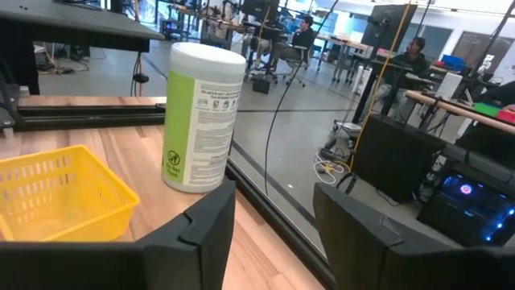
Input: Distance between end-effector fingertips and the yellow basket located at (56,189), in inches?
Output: 15 inches
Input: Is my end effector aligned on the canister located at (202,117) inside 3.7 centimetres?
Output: No
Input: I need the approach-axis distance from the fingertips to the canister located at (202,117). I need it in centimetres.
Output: 25 centimetres
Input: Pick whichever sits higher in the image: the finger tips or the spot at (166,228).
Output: The finger tips
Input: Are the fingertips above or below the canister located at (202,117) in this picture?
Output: Below
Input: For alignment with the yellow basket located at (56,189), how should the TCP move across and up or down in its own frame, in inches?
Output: 11 inches to the left / 5 inches down
